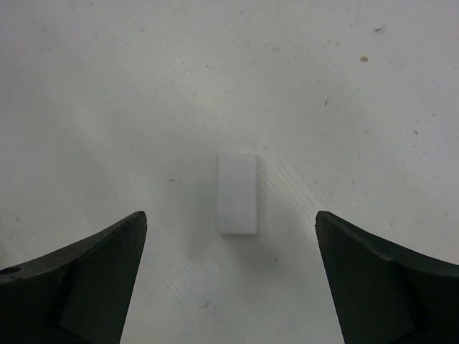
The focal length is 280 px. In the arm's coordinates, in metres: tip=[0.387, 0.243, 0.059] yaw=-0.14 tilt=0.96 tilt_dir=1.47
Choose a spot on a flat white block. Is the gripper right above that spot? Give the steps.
Flat white block: pixel (237, 193)
Going straight down, the gripper lands at: (237, 207)
Error right in the picture: about 0.000 m
Error up in the picture: about 0.010 m
Picture right, in the arm's axes = (cos(yaw), sin(yaw)) = (cos(-0.14), sin(-0.14)) = (0.990, -0.140)
Picture up, in the arm's axes = (-sin(yaw), cos(yaw)) = (0.140, 0.990)
Move = error right * picture right + error up * picture up = 0.000 * (0.990, -0.140) + 0.010 * (0.140, 0.990) = (0.001, 0.010) m
New position = tip + move = (0.387, 0.243) + (0.001, 0.010) = (0.388, 0.253) m
Length of the move = sqrt(0.001^2 + 0.010^2) = 0.010 m
Lined up (within 0.02 m)? 0.010 < 0.02, so yes
